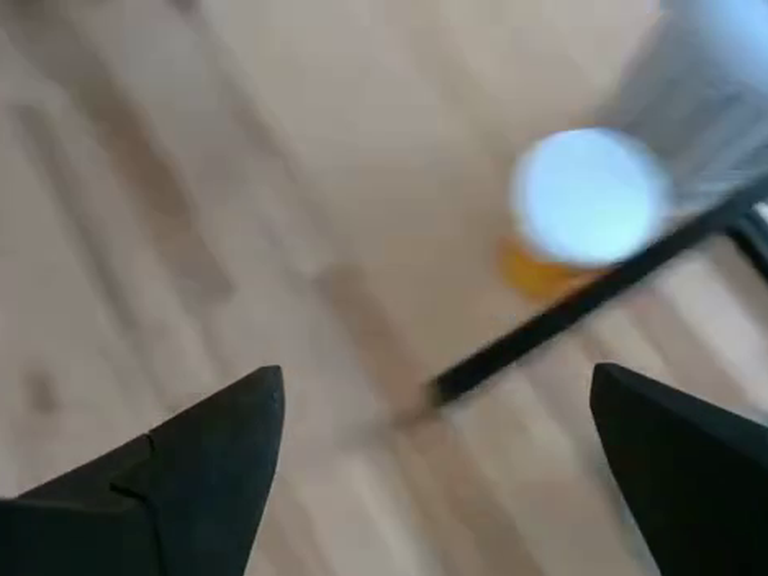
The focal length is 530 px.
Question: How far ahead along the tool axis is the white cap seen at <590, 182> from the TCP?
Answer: about 7.2 centimeters

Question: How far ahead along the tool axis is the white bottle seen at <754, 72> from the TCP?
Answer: about 5.9 centimeters

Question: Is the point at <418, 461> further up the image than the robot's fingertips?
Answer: no

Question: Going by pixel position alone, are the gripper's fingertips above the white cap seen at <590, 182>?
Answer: no

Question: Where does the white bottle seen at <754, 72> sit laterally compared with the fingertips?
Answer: right by 8.7 centimeters

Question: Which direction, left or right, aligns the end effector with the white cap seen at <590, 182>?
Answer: right

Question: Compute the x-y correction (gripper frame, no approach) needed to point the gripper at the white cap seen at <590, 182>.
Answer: right by 5.1 centimeters, up by 3.1 centimeters

